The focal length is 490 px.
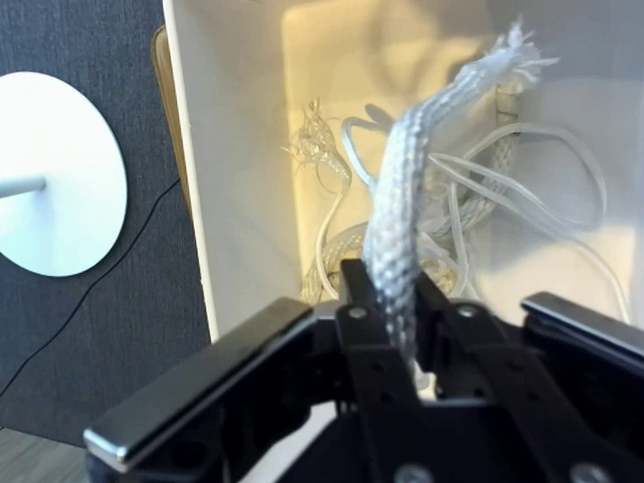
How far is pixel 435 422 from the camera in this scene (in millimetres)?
92

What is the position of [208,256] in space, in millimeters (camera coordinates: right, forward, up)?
(-75, 324, -10)

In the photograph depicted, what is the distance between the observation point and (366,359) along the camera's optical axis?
4.05 inches

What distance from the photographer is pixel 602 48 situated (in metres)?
0.358

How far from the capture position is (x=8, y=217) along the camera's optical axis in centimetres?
143.5

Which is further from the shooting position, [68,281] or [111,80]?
[68,281]

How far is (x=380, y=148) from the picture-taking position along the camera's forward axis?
417 mm

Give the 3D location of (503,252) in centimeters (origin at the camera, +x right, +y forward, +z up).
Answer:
(14.9, 41.5, -0.9)

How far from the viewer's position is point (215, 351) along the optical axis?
0.359 ft

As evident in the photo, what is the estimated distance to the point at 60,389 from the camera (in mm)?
1594

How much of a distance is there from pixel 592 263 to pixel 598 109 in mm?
119

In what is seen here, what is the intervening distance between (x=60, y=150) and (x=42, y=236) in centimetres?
27.9

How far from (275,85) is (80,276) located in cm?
126.6

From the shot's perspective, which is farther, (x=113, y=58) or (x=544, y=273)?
(x=113, y=58)

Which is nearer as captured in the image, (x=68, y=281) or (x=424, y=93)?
(x=424, y=93)

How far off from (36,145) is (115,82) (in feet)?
1.052

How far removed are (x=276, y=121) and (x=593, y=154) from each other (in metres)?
0.246

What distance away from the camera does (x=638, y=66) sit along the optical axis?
0.355 meters

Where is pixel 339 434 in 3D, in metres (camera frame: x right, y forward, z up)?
(0.003, 0.088, -0.034)

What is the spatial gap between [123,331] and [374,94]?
129.8cm

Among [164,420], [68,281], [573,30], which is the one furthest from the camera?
[68,281]

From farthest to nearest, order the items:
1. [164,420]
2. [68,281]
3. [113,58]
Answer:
[68,281], [113,58], [164,420]

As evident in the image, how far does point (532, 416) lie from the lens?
86 mm
